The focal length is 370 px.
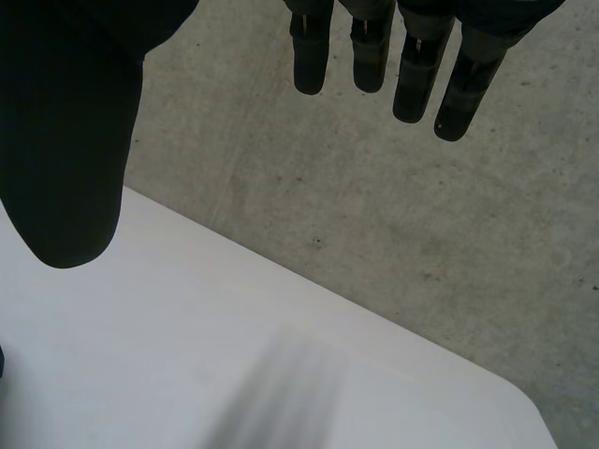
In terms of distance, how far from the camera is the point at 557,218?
0.572 m

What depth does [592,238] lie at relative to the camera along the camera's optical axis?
0.564 m

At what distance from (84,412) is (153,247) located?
31.1cm

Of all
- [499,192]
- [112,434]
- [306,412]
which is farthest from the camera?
[499,192]

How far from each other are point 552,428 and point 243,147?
2.438ft

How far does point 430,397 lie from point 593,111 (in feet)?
1.551

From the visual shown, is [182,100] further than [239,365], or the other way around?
[182,100]

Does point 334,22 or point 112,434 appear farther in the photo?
point 334,22

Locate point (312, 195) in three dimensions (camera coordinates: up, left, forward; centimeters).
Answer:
(4.8, -2.9, 67.2)

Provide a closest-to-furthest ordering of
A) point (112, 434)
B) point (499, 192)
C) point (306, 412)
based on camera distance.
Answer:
point (112, 434)
point (306, 412)
point (499, 192)

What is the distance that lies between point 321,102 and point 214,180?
9.92 inches

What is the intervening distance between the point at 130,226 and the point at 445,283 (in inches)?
21.51

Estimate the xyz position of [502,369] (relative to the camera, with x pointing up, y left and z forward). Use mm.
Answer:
(-262, -362, 643)

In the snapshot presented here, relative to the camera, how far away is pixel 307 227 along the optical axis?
0.687 meters

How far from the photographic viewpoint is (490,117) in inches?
22.37

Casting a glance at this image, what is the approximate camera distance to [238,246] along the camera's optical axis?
2.356ft

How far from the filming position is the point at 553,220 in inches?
22.56

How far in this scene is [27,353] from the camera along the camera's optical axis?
32.6cm

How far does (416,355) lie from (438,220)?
0.743ft

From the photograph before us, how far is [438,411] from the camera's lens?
1.590 feet

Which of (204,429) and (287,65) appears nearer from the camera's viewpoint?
(204,429)

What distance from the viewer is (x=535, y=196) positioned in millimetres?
574

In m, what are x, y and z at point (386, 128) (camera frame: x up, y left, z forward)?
(0.155, -0.150, 0.614)
